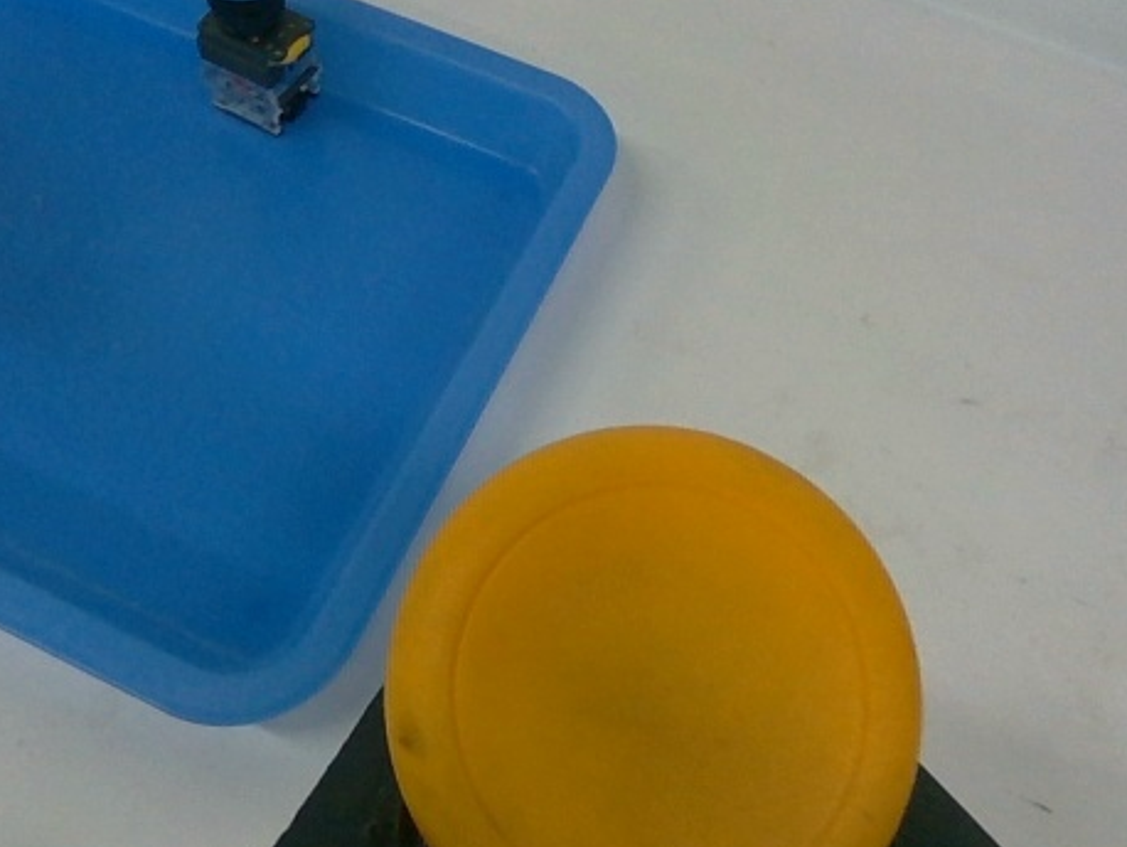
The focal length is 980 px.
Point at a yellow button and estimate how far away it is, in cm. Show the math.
Position in the image: (653, 668)
Edges: (387, 702), (919, 702)
Size in the image = 919 - 387 = 532 px
True size ~ 3.8 cm
Distance from the camera = focal length * true size / size in the image = 980 * 3.8 / 532 = 7.0 cm
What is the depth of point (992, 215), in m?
0.40
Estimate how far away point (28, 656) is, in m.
0.29
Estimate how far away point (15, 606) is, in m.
0.27
